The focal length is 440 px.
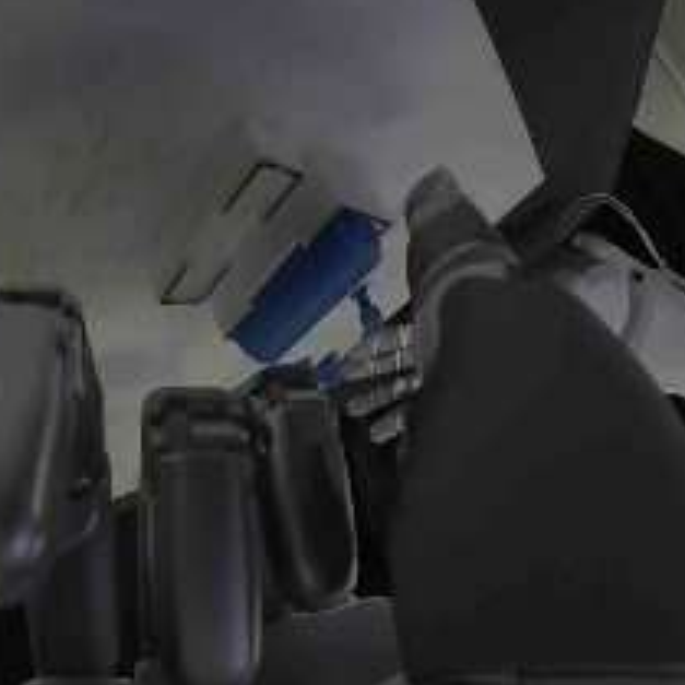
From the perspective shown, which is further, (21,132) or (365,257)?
(365,257)

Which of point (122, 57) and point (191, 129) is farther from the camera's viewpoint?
point (191, 129)

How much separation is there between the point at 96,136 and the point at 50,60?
0.02 meters

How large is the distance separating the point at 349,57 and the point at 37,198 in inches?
3.42

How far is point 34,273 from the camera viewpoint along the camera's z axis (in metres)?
0.10

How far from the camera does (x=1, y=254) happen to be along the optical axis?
0.301 feet

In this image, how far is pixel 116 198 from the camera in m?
0.10

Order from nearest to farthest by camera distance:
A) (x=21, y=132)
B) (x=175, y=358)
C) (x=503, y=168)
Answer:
(x=21, y=132)
(x=175, y=358)
(x=503, y=168)

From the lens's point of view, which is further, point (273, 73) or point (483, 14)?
point (483, 14)

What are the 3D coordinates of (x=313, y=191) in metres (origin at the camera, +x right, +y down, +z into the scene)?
(-0.009, -0.037, 0.133)

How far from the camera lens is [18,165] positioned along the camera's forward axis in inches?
3.08

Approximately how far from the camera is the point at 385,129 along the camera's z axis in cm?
15.3

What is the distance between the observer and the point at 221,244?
0.443 feet

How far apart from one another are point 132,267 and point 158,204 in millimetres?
23

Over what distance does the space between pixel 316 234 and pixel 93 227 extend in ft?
0.24

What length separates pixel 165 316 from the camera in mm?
169

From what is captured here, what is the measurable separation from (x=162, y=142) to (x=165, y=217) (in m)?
0.03

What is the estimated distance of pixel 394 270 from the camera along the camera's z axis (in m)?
0.28

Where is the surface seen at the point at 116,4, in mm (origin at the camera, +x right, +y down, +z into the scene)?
(-43, -51, 68)

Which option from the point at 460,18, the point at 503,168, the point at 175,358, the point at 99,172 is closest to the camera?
the point at 99,172

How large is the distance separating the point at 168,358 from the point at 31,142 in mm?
124

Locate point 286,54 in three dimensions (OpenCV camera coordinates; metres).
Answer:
(-0.014, -0.059, 0.102)

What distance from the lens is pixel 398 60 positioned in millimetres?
128
